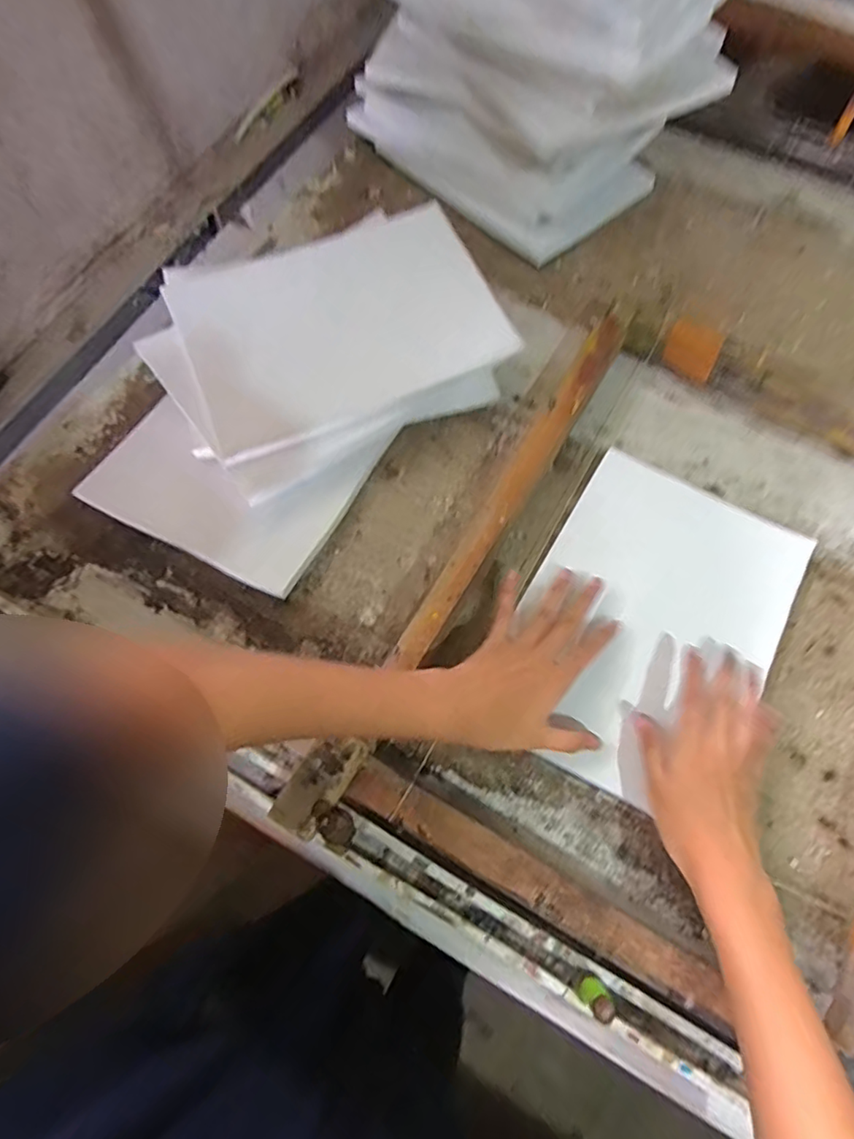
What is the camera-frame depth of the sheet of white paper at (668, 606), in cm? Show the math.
Edge pixels: (712, 494), (579, 778)
Physical span across the line of sight ≈ 25.8 cm
Apparent span = √((712 - 579)² + (778 - 494)²) = 314 px
Focal length ≈ 570 px
Distance from the camera = focal length × physical span / apparent span = 570 × 25.8 / 314 = 46.8 cm
